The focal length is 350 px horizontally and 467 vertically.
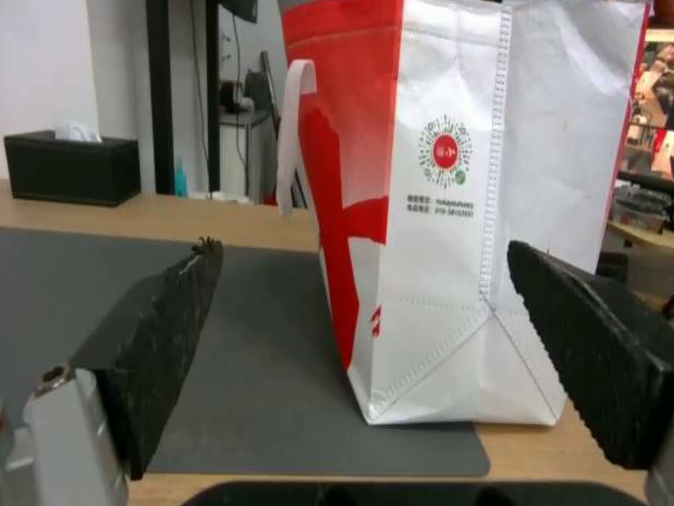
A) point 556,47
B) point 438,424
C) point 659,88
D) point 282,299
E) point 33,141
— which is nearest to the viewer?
point 556,47

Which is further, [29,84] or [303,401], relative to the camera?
[29,84]

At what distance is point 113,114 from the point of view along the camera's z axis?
2.877 feet

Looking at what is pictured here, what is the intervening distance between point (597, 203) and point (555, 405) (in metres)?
0.155

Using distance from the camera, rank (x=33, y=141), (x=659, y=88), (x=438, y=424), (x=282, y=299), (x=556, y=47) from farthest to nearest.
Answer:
(x=659, y=88) → (x=33, y=141) → (x=282, y=299) → (x=438, y=424) → (x=556, y=47)

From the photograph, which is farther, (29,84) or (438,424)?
(29,84)

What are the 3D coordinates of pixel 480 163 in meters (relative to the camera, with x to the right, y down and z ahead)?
(0.123, -0.057, 0.297)

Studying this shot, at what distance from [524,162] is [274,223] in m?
0.562

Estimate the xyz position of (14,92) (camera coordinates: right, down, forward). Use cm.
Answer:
(-71.8, -26.8, 78.6)

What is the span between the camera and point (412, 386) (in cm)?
33.2

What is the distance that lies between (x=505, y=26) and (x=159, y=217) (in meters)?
0.673

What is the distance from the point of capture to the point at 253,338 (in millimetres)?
425

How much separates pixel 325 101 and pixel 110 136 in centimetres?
78.1

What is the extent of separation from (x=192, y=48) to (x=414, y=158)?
1.368m

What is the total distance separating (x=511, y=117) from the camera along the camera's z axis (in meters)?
0.293

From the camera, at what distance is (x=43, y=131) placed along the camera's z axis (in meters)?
0.784

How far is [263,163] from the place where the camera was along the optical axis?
8.131 ft

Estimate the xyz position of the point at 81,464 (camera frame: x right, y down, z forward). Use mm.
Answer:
(-44, 28, 61)

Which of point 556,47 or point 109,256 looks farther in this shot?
point 109,256

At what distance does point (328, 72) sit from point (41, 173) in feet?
2.301

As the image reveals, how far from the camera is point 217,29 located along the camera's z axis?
4.490 feet

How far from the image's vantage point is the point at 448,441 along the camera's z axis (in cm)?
33.4

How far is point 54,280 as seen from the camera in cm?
48.6
